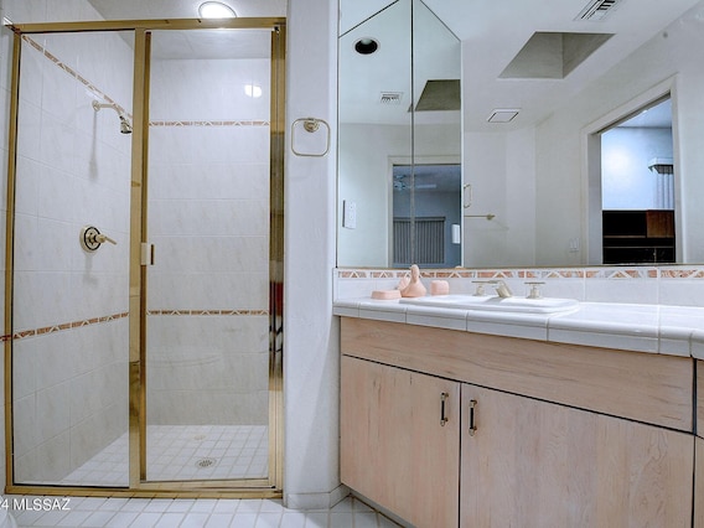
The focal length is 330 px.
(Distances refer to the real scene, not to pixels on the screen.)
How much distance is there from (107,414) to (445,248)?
1758mm

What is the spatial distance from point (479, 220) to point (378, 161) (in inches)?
21.8

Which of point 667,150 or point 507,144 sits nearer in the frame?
point 667,150

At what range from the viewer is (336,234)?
1.37 metres

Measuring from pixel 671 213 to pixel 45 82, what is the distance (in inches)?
101

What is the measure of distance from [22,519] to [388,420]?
142 cm

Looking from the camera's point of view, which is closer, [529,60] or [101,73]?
[529,60]

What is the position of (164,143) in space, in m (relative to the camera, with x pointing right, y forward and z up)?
(-0.92, 1.65, 0.60)

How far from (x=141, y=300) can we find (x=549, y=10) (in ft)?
6.84

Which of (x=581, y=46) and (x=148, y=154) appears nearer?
(x=581, y=46)

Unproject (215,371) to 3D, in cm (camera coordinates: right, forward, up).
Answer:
(-73, 180, -58)

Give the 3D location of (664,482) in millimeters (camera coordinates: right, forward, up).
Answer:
(611, 627, -426)

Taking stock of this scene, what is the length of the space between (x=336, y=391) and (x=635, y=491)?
2.95ft

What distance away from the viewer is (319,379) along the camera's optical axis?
4.21 ft

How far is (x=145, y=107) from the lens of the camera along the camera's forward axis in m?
1.52

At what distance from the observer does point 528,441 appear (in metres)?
0.80

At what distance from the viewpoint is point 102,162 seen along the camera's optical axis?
5.30 ft

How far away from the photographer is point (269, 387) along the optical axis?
1.41m

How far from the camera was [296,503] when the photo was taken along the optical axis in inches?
50.1

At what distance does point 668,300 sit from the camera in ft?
3.55

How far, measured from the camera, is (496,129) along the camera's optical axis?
140cm
